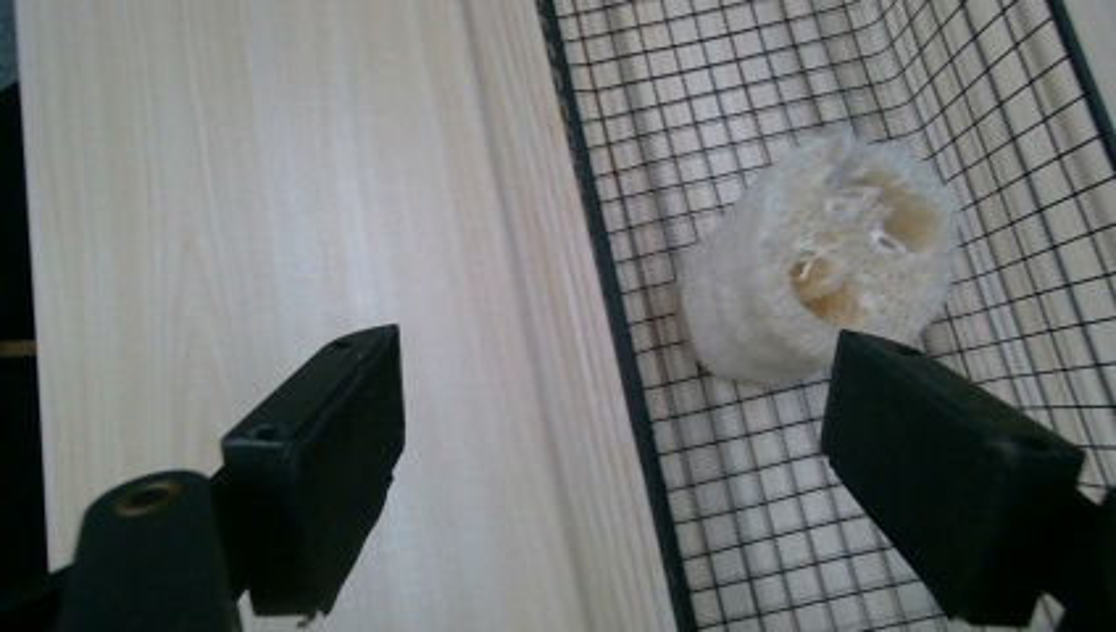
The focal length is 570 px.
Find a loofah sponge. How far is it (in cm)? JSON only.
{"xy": [819, 262], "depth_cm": 15.2}
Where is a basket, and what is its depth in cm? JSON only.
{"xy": [704, 82], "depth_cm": 24.9}
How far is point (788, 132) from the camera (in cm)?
24.2
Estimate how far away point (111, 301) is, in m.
0.25
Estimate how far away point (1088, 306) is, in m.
0.22
